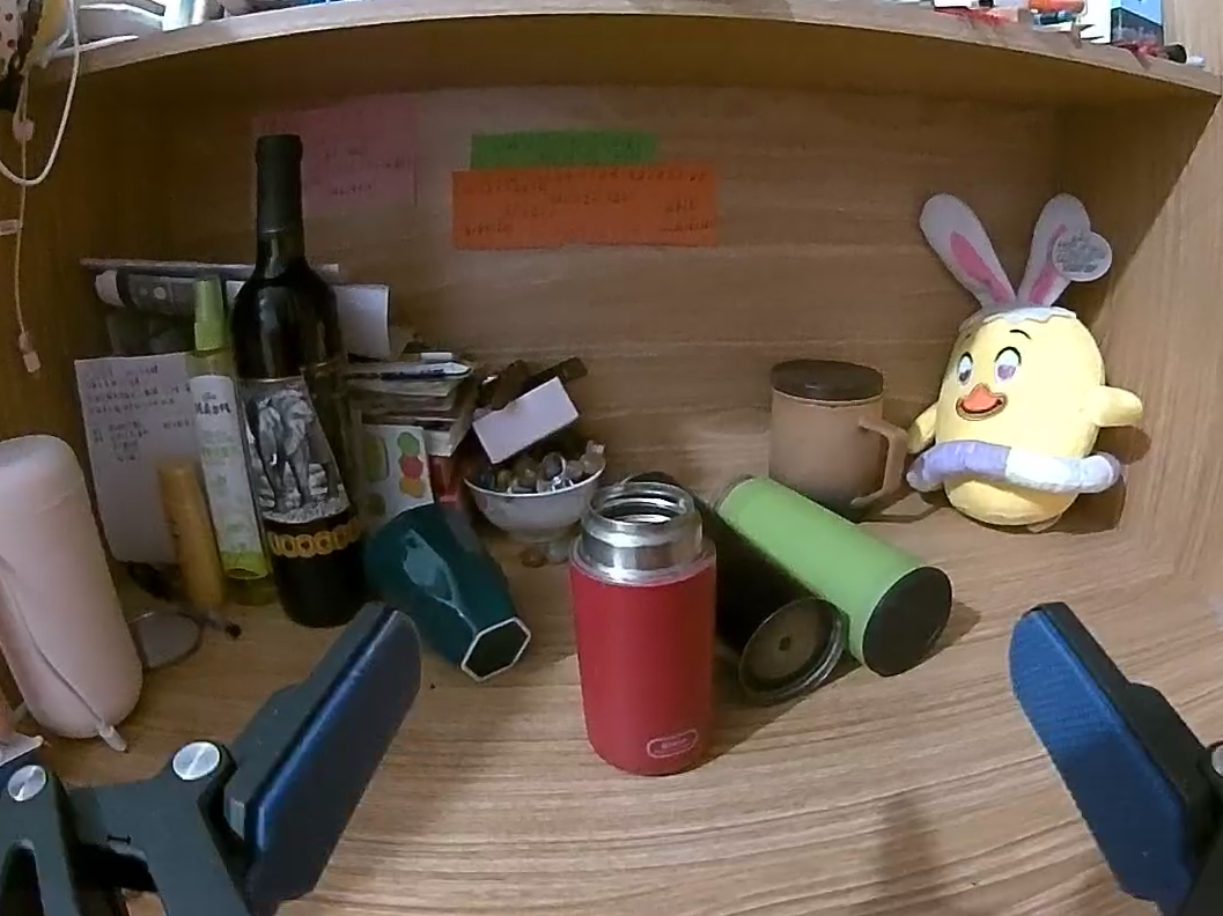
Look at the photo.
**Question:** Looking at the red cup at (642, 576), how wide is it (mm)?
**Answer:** 57

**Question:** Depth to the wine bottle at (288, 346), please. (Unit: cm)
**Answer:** 34.2

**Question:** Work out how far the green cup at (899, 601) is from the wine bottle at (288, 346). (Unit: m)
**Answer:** 0.360

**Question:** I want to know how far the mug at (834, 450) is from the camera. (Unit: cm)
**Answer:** 52.7

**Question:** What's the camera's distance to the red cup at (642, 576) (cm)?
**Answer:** 26.6

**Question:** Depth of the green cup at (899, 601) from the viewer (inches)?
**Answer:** 14.0

